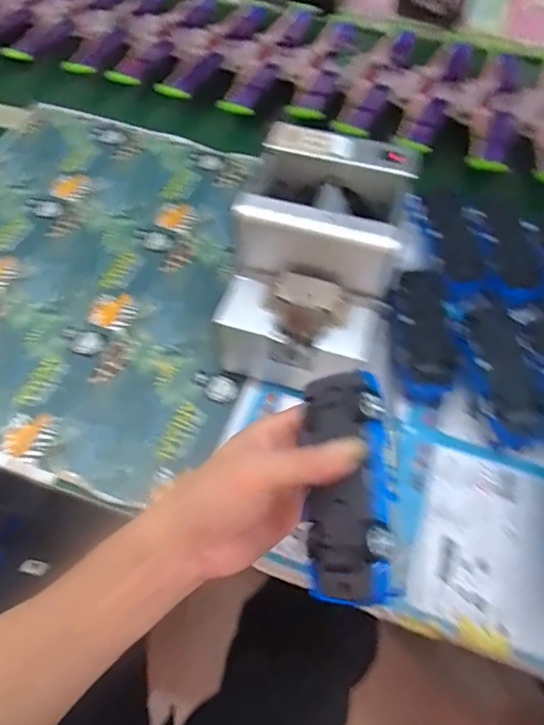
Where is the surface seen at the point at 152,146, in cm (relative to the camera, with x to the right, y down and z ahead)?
(-15.6, -28.2, 63.0)

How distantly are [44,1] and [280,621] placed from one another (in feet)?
3.340

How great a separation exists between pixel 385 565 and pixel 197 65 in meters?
0.739

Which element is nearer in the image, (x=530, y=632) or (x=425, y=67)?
(x=530, y=632)

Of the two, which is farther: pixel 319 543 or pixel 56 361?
pixel 56 361

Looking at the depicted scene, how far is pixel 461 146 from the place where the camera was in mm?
613

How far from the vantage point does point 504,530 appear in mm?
384

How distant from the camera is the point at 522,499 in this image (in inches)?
15.55

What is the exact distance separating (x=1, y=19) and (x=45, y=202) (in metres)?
0.440

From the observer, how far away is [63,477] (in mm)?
402

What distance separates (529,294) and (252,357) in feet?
0.897

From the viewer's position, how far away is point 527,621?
35.0 cm

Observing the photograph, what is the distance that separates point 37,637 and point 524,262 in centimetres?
51.6

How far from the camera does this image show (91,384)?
44.9cm

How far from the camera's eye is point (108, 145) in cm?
63.6

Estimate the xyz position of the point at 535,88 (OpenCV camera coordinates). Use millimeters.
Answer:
(373, -388, 681)

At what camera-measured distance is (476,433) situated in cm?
43.0

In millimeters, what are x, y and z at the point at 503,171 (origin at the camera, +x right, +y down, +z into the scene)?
(279, -230, 581)

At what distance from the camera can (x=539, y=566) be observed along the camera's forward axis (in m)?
0.370

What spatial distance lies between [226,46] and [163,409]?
600 millimetres

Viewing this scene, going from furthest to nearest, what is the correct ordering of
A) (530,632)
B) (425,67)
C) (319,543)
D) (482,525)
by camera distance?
1. (425,67)
2. (482,525)
3. (530,632)
4. (319,543)

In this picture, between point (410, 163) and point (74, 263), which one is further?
point (74, 263)

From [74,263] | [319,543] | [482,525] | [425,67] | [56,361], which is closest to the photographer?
[319,543]
